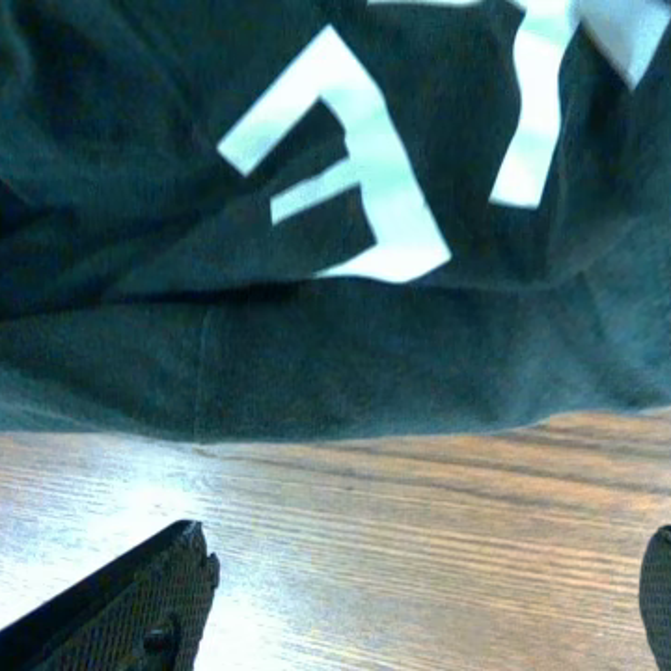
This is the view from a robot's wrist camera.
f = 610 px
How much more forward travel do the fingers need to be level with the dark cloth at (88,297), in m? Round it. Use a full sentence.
Measured along the approach axis, the fingertips are short of the dark cloth at (88,297) by 0.10 m.

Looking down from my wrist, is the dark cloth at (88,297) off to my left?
Yep.

